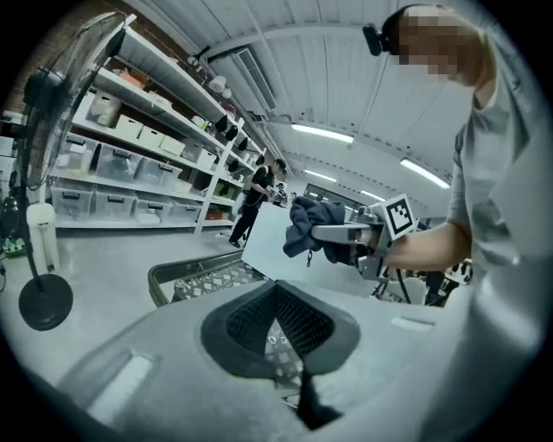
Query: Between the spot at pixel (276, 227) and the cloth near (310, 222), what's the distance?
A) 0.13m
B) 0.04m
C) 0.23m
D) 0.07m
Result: C
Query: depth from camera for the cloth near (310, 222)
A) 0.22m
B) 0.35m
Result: A
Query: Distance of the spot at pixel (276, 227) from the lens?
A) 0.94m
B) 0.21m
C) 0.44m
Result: C
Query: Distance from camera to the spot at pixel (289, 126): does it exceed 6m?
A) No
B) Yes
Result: A
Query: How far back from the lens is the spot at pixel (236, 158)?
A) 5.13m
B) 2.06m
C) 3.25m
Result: B
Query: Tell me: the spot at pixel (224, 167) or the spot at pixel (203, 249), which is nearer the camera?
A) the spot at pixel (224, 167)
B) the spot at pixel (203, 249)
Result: B
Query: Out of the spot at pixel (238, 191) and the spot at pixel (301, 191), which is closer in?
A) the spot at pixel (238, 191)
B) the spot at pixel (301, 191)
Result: A
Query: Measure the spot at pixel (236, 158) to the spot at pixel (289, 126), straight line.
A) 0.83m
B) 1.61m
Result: B
